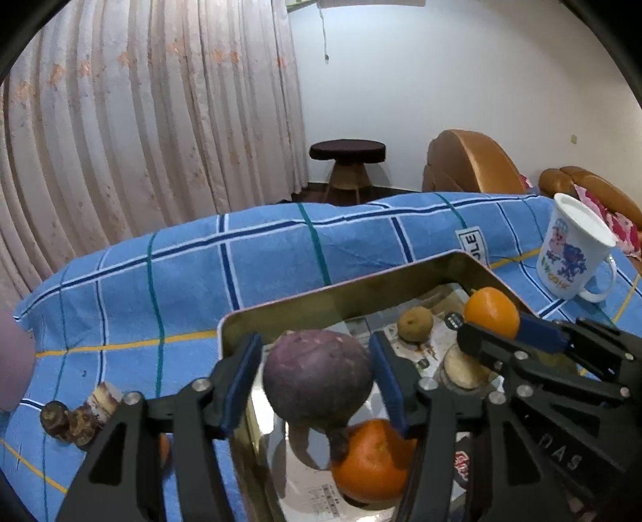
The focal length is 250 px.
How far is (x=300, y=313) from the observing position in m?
0.17

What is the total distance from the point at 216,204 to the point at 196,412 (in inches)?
54.46

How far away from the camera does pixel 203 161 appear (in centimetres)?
110.2

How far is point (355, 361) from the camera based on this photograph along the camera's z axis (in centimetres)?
9.2

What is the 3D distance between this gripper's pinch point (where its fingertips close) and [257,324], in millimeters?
46

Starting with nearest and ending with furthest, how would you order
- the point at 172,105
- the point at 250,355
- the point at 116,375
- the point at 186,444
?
the point at 186,444
the point at 250,355
the point at 116,375
the point at 172,105

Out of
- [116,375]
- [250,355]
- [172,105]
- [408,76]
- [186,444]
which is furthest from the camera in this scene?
[408,76]

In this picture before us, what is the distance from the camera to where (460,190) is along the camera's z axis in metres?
1.03

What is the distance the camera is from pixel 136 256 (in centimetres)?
19.5

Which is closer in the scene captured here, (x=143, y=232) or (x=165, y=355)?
(x=165, y=355)

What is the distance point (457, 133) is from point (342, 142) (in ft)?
3.46

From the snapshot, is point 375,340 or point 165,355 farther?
point 165,355

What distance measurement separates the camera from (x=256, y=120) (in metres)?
1.48

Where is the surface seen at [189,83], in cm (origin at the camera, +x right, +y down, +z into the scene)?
(-62.5, -95.8, 83.2)

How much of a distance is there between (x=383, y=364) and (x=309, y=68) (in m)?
2.51

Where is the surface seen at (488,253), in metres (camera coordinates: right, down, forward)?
(0.185, -0.023, 0.211)

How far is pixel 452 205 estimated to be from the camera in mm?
225

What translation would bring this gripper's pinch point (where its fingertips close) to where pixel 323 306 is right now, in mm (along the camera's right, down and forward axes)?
(7, -13, 38)

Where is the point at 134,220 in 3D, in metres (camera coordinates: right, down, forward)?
(-0.803, -0.241, 0.863)

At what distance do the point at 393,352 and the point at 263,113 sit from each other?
6.305 ft

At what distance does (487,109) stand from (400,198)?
2.37 metres

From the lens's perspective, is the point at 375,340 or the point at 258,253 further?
the point at 258,253

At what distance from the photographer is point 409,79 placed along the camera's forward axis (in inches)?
59.88

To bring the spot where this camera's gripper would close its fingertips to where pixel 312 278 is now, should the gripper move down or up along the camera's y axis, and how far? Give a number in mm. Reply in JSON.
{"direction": "up", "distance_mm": 32}

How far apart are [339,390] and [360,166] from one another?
1.94 meters

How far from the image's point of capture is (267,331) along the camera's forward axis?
166mm

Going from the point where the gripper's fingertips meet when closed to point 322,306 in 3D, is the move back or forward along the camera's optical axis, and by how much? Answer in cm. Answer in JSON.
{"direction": "forward", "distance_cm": 3.8}
